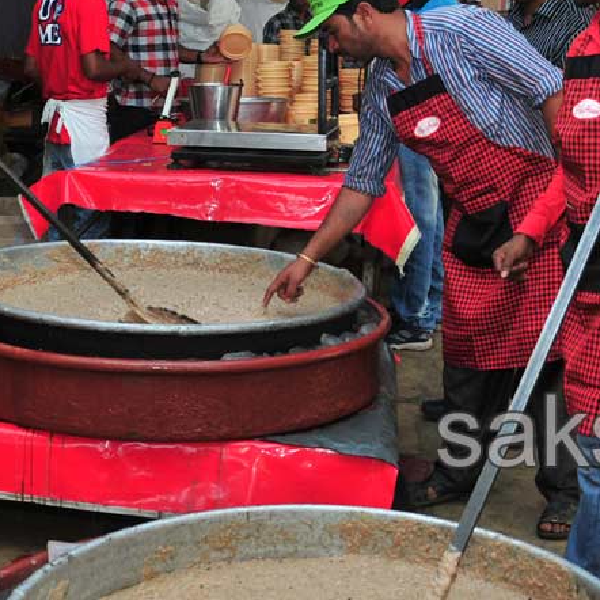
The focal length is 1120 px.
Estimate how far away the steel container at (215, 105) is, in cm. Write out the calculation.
Endpoints: (188, 95), (241, 95)
Physical size ≈ 22.5 cm
Apparent size = 241 − 188 = 53 px
Depth = focal length × physical size ÷ apparent size = 1120 × 22.5 ÷ 53 = 475.5 cm
